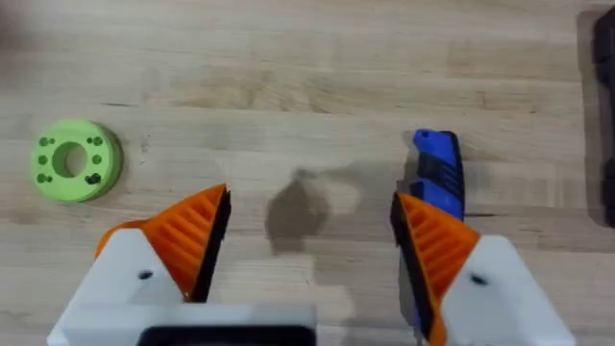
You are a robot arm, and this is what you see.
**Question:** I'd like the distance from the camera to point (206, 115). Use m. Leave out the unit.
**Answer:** 0.391

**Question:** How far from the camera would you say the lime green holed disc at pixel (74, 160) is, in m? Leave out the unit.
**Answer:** 0.384

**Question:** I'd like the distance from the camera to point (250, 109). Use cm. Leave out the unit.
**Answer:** 39.2

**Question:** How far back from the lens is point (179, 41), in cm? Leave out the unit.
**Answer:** 39.7

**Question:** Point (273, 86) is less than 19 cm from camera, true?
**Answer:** no

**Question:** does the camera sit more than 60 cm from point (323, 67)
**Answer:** no

